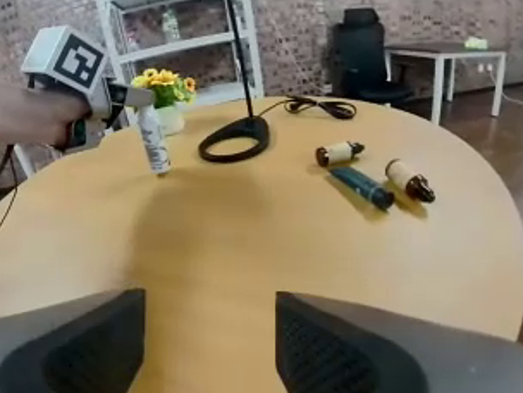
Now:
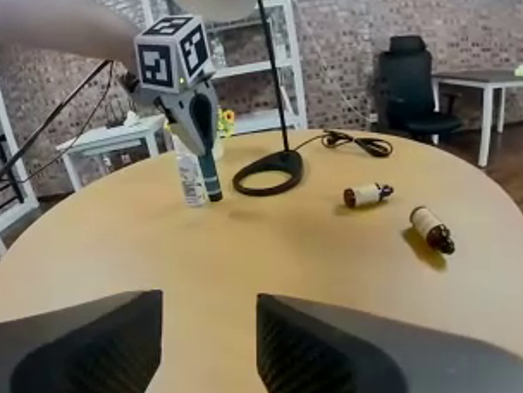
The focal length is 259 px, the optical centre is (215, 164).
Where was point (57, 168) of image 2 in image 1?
[8, 158]
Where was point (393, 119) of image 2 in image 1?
[347, 89]
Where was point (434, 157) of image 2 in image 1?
[399, 117]
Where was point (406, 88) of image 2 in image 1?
[360, 59]
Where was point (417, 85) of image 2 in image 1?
[370, 56]
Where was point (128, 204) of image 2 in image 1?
[87, 182]
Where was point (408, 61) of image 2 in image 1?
[362, 33]
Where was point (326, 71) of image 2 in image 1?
[281, 43]
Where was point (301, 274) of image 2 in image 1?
[282, 235]
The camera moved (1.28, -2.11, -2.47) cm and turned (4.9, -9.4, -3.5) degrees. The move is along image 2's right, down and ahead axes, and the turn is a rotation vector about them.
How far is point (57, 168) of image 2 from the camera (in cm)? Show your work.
In image 1: (8, 158)
Lens distortion: too large to triangulate
Estimated depth ≈ 286.7 cm
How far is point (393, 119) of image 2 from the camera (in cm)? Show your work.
In image 1: (347, 89)
Lens distortion: too large to triangulate
Estimated depth ≈ 193.7 cm
